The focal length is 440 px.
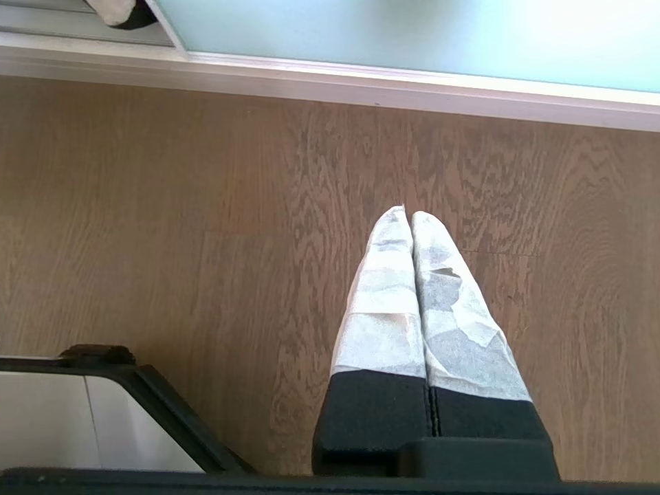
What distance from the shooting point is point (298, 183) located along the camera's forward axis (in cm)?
69.5

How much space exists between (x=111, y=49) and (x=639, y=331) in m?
0.897

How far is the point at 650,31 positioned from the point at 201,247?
653 mm

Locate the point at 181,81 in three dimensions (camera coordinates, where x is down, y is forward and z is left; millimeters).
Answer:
(-258, 707, 230)

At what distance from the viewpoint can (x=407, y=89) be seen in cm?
66.1

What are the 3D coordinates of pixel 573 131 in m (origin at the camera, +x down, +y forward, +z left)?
(-0.189, 0.688, -0.396)

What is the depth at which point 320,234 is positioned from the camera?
681mm

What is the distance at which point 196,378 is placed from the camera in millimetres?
656

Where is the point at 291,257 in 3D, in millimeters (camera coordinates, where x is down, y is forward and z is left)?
(15, 677, 57)

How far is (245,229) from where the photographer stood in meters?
0.687

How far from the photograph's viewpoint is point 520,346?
0.644m

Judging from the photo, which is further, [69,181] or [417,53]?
[69,181]

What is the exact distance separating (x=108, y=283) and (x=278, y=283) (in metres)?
0.250

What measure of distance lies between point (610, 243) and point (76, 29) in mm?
865

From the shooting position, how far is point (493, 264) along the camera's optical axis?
2.174 feet

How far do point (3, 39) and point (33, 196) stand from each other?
225 millimetres

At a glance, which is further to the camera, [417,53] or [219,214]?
[219,214]

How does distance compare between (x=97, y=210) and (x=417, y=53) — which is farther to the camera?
(x=97, y=210)

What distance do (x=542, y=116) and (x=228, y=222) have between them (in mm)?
524

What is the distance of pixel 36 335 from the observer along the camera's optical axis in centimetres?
67.5

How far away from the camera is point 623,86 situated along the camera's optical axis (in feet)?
1.953
